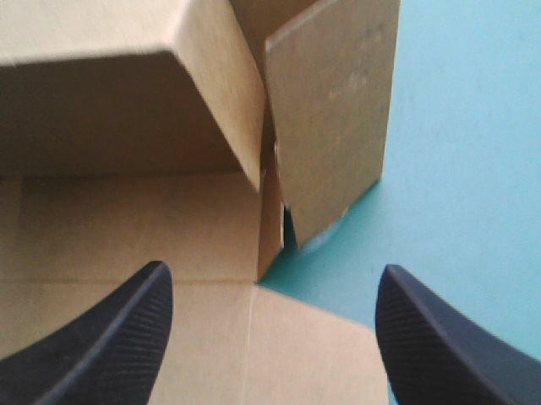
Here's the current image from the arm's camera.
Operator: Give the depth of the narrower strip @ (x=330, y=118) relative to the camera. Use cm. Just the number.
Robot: 24.5
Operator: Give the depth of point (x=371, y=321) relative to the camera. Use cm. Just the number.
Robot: 30.9
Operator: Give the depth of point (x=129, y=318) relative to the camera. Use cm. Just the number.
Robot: 9.0
